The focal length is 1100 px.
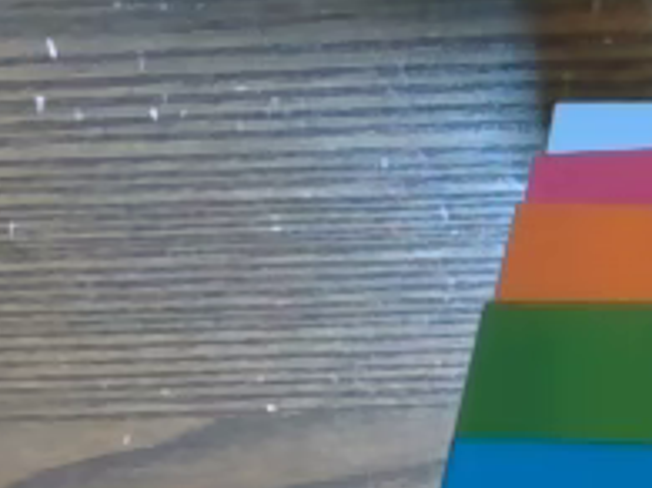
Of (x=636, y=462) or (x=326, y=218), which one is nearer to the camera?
(x=636, y=462)

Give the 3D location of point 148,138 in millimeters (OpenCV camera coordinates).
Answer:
(-30, -19, 209)

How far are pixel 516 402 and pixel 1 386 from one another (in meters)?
0.168

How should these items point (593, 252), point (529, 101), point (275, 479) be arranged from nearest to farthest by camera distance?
point (593, 252), point (529, 101), point (275, 479)

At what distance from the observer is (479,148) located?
0.194 meters

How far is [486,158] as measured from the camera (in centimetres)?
19.5

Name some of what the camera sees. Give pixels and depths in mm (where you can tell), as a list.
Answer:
- orange cube [613,252]: 120 mm
- white cube [623,128]
- green cube [590,369]: 99 mm

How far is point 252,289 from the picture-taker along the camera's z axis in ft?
0.719

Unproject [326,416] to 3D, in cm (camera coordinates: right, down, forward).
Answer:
(0.1, 3.5, 22.9)

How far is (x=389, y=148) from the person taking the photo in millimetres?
199

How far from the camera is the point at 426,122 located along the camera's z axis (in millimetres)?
195

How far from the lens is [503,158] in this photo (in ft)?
0.638

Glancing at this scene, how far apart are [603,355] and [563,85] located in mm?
93

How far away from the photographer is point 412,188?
0.201 meters

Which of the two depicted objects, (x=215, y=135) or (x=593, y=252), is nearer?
(x=593, y=252)

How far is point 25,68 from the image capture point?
20.8cm
